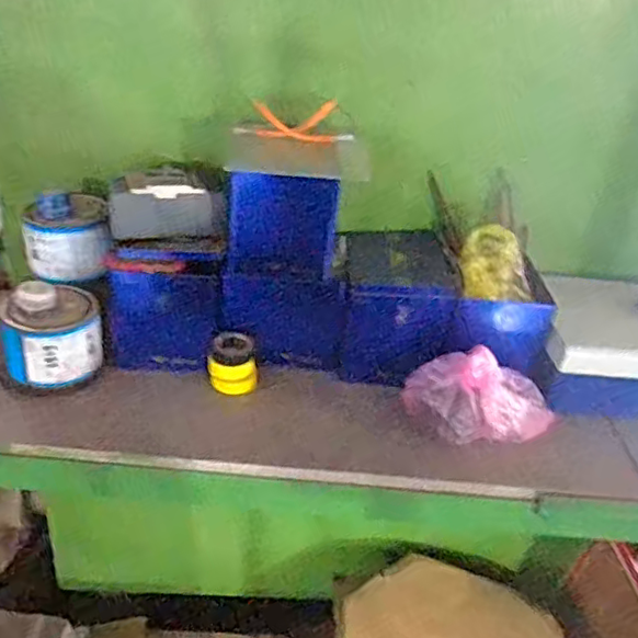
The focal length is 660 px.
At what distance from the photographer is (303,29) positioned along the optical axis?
2.660 ft

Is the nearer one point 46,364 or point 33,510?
point 46,364

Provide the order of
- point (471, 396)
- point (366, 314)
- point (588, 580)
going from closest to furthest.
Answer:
1. point (471, 396)
2. point (366, 314)
3. point (588, 580)

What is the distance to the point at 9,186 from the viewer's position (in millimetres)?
886

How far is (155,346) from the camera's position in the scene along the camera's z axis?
2.667ft

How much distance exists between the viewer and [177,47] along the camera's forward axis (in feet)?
2.716

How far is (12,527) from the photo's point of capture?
4.367 ft

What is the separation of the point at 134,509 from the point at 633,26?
1.152 metres

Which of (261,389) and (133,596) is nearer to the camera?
(261,389)

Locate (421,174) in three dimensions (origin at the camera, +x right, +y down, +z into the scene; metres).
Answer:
(0.137, -0.193, 0.885)

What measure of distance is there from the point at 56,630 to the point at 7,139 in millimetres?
884

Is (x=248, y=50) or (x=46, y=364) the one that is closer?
(x=46, y=364)

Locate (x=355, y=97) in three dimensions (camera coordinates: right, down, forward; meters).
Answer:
(0.047, -0.283, 0.844)

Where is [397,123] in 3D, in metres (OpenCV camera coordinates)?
(0.101, -0.253, 0.856)

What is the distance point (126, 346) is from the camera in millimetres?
813

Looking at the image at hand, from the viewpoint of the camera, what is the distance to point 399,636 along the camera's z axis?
3.592 ft

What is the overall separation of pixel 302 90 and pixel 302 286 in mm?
260

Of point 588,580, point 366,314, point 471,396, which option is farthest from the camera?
point 588,580

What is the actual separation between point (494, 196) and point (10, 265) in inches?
27.03

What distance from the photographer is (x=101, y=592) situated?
1295mm

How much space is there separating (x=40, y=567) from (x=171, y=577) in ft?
0.941

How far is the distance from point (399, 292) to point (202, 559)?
76.2 cm

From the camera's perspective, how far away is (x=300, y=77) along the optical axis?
840 mm
